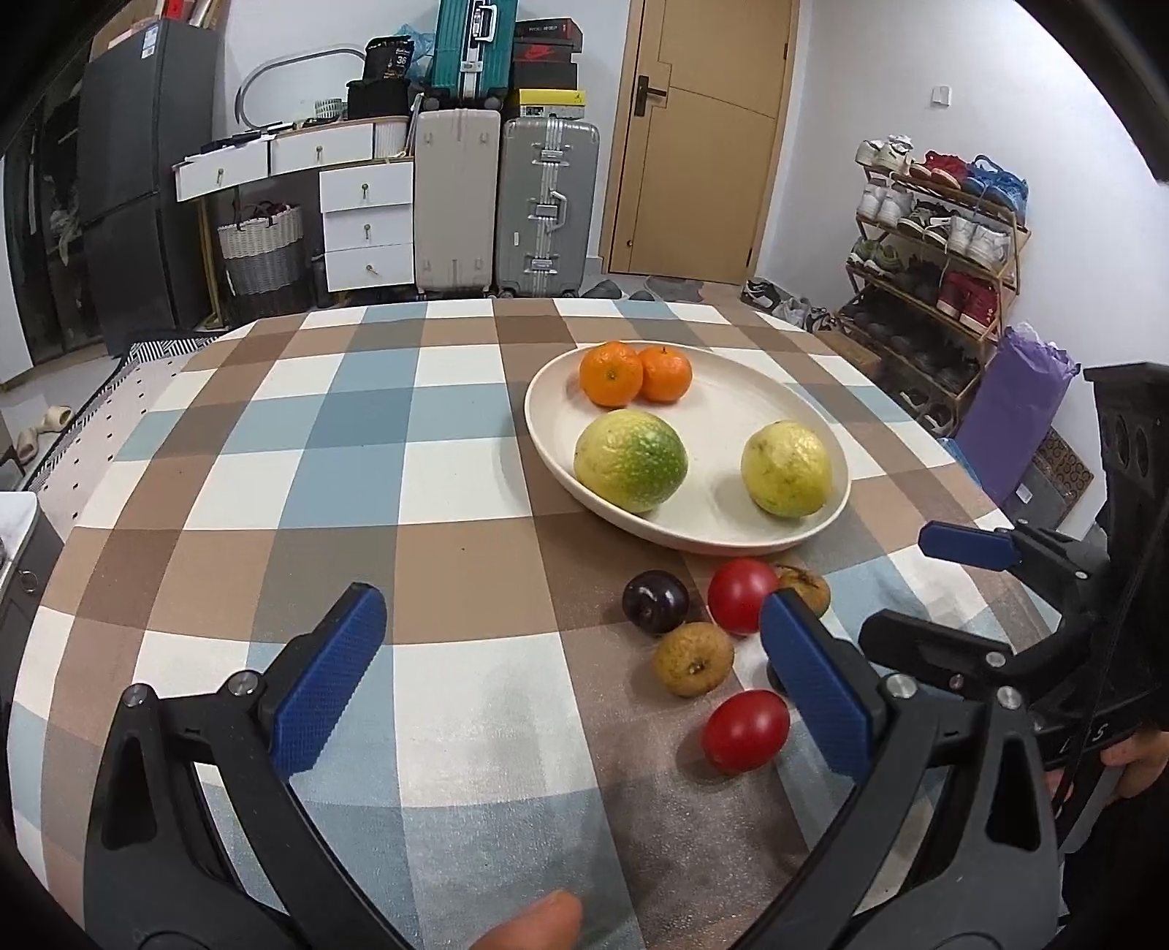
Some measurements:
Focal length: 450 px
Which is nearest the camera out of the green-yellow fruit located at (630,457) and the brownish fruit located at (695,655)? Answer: the brownish fruit
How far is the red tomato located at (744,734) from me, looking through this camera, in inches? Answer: 5.5 inches
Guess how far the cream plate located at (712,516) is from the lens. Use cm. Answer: 27.1 centimeters
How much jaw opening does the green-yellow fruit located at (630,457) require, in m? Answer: 0.060 meters
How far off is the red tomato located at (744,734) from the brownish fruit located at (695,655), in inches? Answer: 1.6 inches
